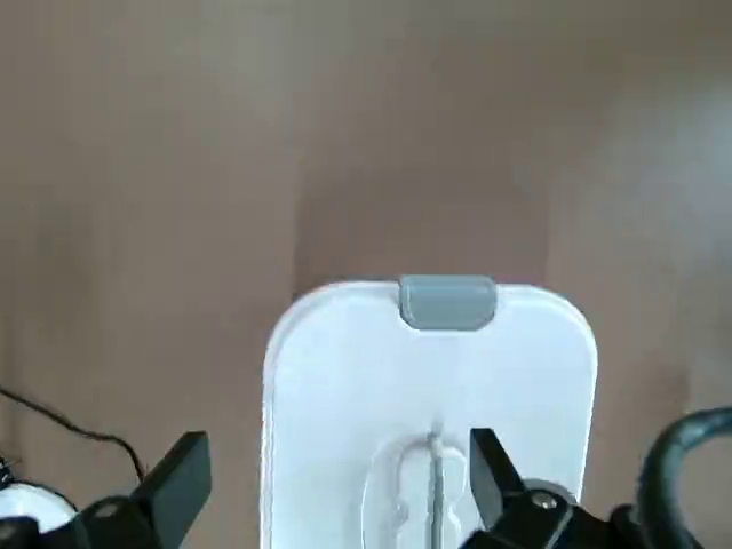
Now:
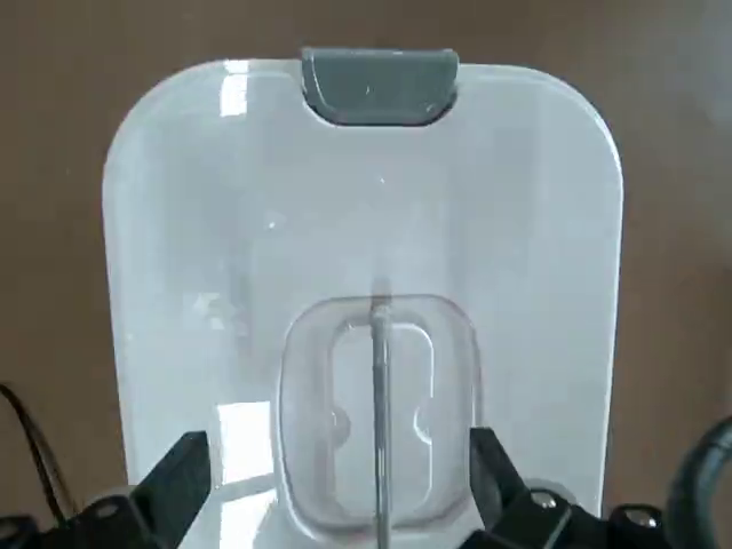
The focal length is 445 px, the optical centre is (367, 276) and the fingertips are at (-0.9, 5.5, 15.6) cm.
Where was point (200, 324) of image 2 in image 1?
[321, 450]
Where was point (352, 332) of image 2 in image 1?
[416, 454]
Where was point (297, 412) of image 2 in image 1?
[374, 505]
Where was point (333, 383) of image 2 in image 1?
[400, 486]
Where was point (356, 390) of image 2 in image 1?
[414, 490]
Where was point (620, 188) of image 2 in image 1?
[594, 368]
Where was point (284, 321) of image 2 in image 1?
[373, 448]
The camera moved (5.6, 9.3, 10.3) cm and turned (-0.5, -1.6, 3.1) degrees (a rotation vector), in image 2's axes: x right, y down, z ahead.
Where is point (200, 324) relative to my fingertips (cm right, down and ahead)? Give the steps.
In image 1: (321, 450)
Lens distortion: small
Without the rotation = (321, 450) rotated by (0.5, 1.6, -3.1) degrees = (343, 447)
Disparity in x = 343 − 200 = 143 px
Pixels from centre = 343 − 367 = -24 px
Depth = (focal length × move right − pixels from centre × move ahead) ÷ disparity = (445 × 5.6 − (-24) × 10.3) ÷ 143 = (2492 − (-247.2)) ÷ 143 = 2739.2 ÷ 143 = 19.2 cm
Right of the camera = (x − centre x) × depth ÷ focal length = (200 − 367) × 19.2 ÷ 445 = -7.2 cm
Down from the camera = (y − centre y) × depth ÷ focal length = (324 − 276) × 19.2 ÷ 445 = 2.1 cm
From the fingertips = (right, down, depth) − fingertips = (-7.2, 2.1, 19.2) − (-0.9, 5.5, 15.6) = (-6.3, -3.4, 3.6) cm
Between the fingers? no
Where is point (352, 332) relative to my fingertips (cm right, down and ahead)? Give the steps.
In image 1: (416, 454)
Lens distortion: small
Without the rotation = (416, 454) rotated by (0.5, 1.6, -3.1) degrees = (438, 447)
Disparity in y = 447 − 332 = 115 px
Pixels from centre = 447 − 276 = 171 px
Depth = (focal length × move down − pixels from centre × move ahead) ÷ disparity = (445 × 9.3 − 171 × 10.3) ÷ 115 = (4138.5 − 1761.3) ÷ 115 = 2377.2 ÷ 115 = 20.7 cm
Right of the camera = (x − centre x) × depth ÷ focal length = (352 − 367) × 20.7 ÷ 445 = -0.7 cm
Down from the camera = (y − centre y) × depth ÷ focal length = (332 − 276) × 20.7 ÷ 445 = 2.6 cm
From the fingertips = (right, down, depth) − fingertips = (-0.7, 2.6, 20.7) − (-0.9, 5.5, 15.6) = (0.2, -2.9, 5.1) cm
Between the fingers? no
